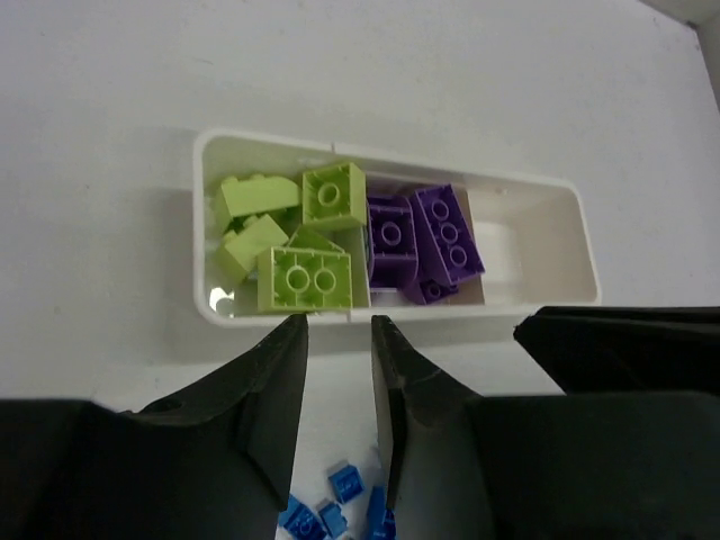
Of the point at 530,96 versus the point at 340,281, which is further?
the point at 530,96

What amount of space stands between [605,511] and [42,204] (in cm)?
27.3

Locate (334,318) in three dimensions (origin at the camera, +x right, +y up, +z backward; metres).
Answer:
(-0.014, -0.021, -0.216)

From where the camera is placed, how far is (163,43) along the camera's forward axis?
0.275 m

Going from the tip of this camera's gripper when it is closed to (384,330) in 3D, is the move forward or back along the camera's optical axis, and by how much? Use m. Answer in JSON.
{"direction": "back", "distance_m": 0.024}

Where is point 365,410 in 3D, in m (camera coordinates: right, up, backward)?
(0.002, -0.084, -0.276)

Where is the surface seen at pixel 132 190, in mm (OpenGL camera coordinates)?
(-130, 48, -246)

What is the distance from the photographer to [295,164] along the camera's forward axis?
0.810 ft

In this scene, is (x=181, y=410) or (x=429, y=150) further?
(x=429, y=150)

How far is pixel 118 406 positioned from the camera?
0.220 m

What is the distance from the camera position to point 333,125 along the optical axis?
0.317 metres

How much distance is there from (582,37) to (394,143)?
0.326 meters

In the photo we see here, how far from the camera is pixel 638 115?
0.513m

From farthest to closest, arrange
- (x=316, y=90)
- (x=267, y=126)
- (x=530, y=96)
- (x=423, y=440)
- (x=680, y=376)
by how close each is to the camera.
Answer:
1. (x=530, y=96)
2. (x=316, y=90)
3. (x=267, y=126)
4. (x=680, y=376)
5. (x=423, y=440)

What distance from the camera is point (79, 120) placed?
0.243 m

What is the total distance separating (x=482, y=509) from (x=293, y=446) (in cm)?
8.8

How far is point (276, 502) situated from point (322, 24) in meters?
0.341

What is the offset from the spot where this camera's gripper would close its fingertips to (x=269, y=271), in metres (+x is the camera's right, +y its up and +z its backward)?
(-0.040, 0.019, -0.068)

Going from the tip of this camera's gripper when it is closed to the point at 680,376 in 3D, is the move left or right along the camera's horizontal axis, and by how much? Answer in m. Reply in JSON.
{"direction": "right", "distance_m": 0.109}

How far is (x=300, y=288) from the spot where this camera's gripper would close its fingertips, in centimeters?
8.2

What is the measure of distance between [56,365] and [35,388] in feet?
0.043

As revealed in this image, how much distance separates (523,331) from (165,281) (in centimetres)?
18.7

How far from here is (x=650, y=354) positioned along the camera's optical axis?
0.479 feet

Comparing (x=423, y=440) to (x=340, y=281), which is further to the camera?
(x=340, y=281)

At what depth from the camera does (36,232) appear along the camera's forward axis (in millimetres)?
222

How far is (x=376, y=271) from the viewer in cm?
26.0

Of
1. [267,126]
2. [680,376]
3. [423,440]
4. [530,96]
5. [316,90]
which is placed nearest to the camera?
[423,440]
